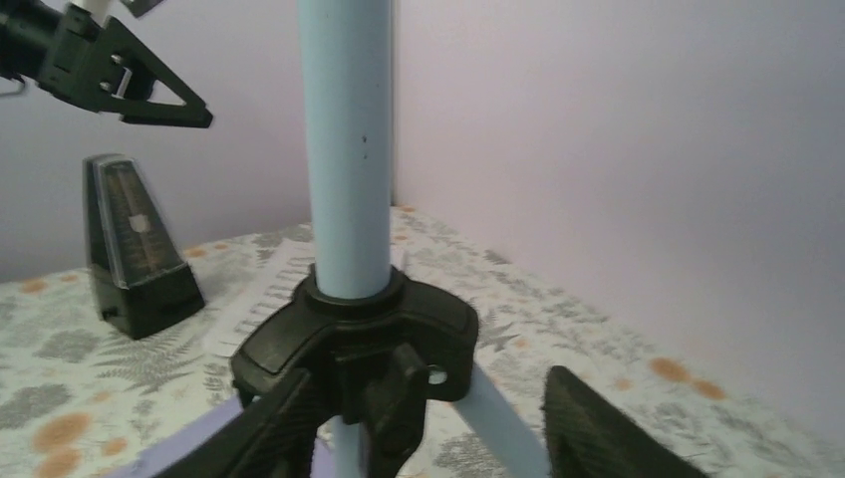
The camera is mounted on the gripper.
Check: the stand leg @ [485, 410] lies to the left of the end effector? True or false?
False.
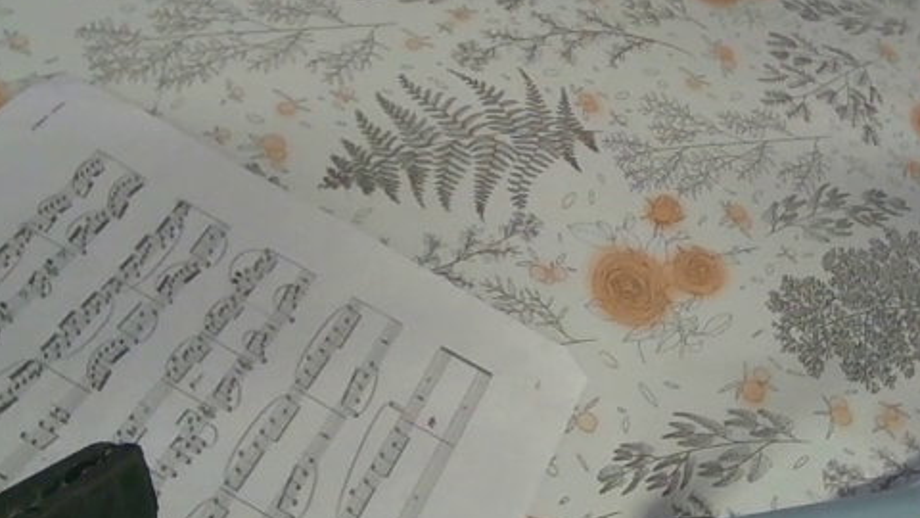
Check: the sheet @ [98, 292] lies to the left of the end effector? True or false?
True.
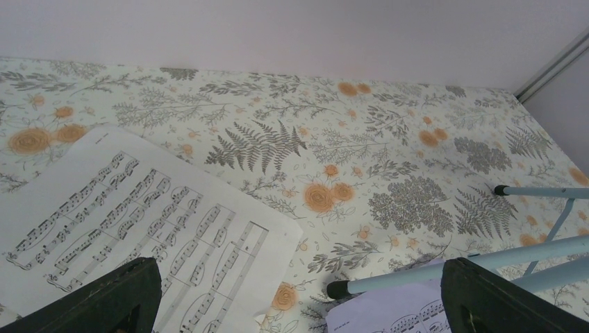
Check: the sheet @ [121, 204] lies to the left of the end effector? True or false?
True.
